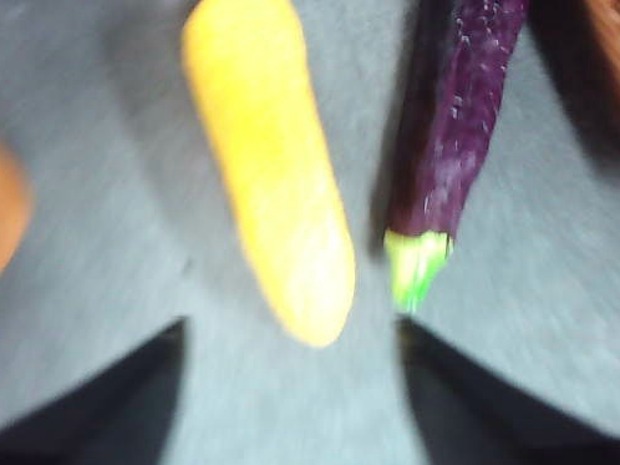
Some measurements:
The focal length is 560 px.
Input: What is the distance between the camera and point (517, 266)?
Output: 274 millimetres
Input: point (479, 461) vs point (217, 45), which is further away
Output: point (217, 45)
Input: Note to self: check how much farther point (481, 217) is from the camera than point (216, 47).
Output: 69 millimetres
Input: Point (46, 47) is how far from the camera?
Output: 215 millimetres
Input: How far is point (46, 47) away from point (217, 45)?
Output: 70 millimetres
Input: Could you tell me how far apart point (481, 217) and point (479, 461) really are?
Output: 193 millimetres
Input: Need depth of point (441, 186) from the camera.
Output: 233 millimetres
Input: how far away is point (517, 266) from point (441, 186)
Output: 70 millimetres
